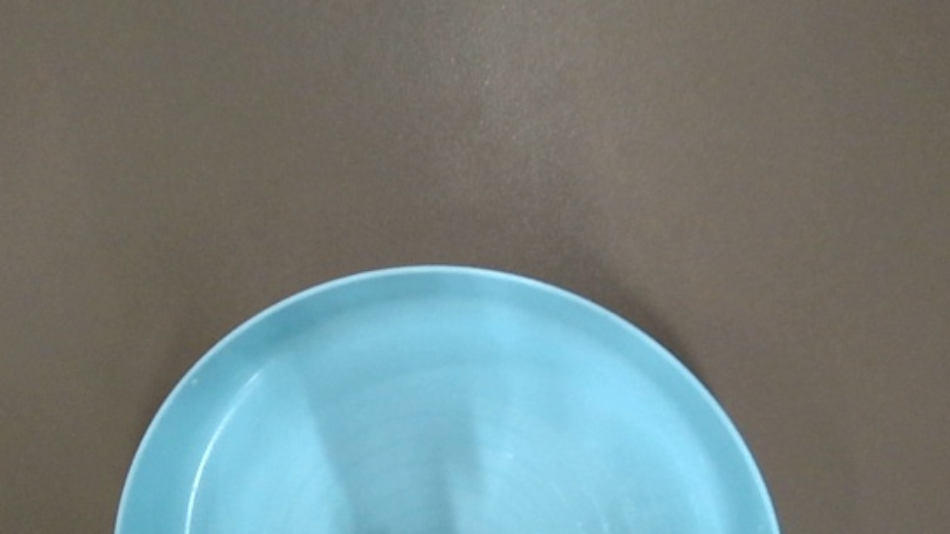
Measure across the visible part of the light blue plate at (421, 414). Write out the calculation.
True size ≈ 16.9 cm
Opposite edges: (136, 459), (767, 492)
Apparent size = √((767 − 136)² + (492 − 459)²) = 632 px
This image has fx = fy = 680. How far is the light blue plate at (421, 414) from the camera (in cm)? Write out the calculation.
Distance from the camera = focal length × true size ÷ apparent size = 680 × 16.9 ÷ 632 = 18.2 cm
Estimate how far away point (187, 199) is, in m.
0.193
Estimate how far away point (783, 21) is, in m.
0.174
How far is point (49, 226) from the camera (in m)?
0.197
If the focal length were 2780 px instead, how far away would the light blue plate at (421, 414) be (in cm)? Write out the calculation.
Distance from the camera = focal length × true size ÷ apparent size = 2780 × 16.9 ÷ 632 = 74.3 cm
